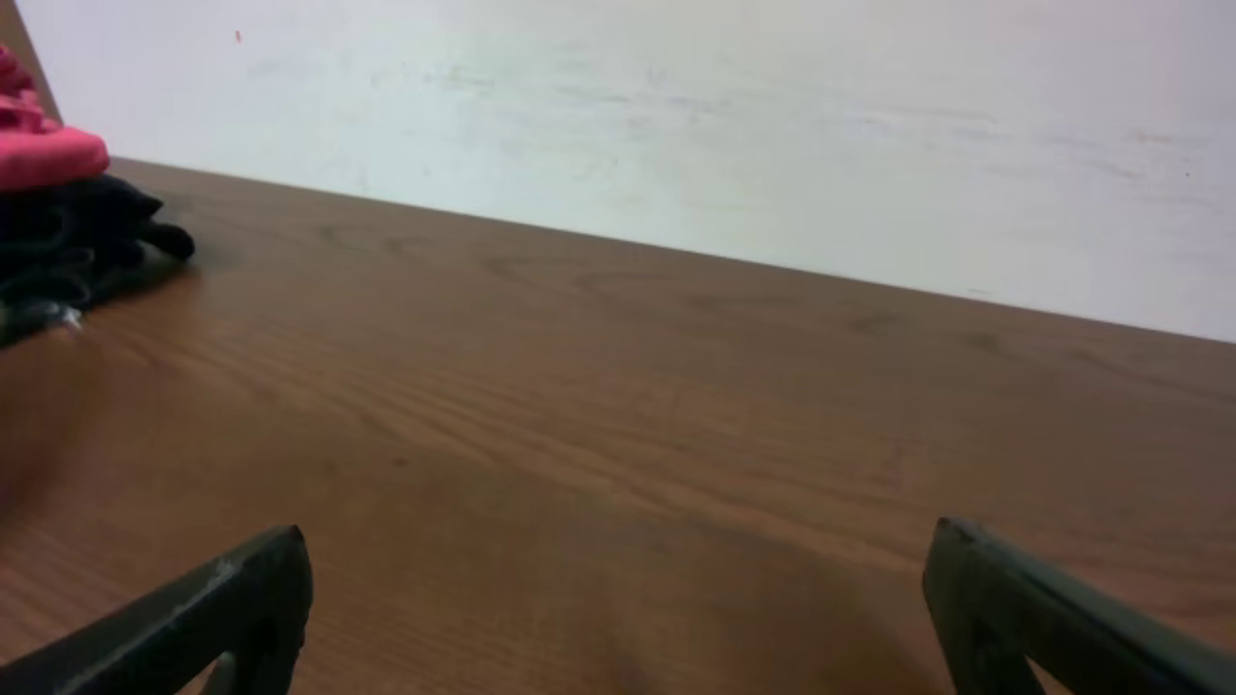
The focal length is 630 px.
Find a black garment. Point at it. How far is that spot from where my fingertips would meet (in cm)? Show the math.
Where the fingertips would meet: pixel (611, 575), depth ≈ 9.5 cm
Black garment: pixel (87, 250), depth ≈ 47.4 cm
Forward = object depth − fingertip depth = 47.4 − 9.5 = 37.9 cm
Right of the fingertips ≈ -40.0 cm
Down from the fingertips ≈ -10.7 cm
Distance = √(forward² + right² + down²) = √(37.9² + (-40.0)² + (-10.7)²) = 56.1 cm
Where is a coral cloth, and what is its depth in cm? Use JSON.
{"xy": [53, 155], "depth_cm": 42.4}
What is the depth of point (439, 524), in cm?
31.3
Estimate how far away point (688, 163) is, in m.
0.581
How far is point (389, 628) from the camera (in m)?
0.264
